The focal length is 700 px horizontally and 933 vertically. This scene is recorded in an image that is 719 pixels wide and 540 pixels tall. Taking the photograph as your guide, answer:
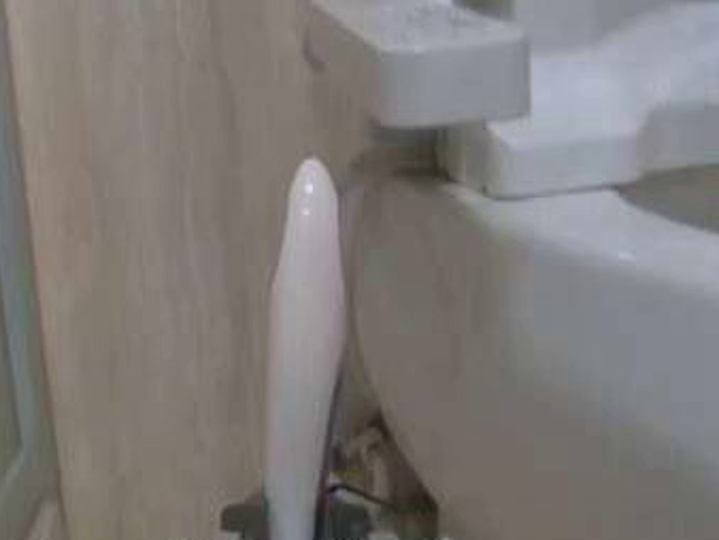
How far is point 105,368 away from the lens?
675 mm

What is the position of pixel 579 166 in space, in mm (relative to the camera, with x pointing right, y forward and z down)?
(127, 429, -45)

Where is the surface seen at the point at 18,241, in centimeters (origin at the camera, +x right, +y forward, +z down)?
(-34.1, 65.2, -2.2)

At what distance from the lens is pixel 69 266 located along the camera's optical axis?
0.663 m

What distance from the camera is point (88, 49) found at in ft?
2.151

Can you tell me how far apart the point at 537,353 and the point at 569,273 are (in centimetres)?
4.0

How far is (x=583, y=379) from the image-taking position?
33.7 centimetres

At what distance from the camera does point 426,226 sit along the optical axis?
46.2 centimetres

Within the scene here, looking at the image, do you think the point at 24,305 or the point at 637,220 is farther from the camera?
the point at 24,305

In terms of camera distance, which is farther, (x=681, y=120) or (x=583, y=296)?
(x=681, y=120)

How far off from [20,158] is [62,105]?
0.059m

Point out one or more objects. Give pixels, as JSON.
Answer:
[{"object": "toilet brush", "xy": [298, 366]}]

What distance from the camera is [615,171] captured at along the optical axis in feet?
1.422

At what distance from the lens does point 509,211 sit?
0.402 metres

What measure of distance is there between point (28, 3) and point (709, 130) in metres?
0.582

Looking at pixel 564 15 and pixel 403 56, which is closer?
pixel 403 56

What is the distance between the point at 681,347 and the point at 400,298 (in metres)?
0.231

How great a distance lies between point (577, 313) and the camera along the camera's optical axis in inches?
13.26
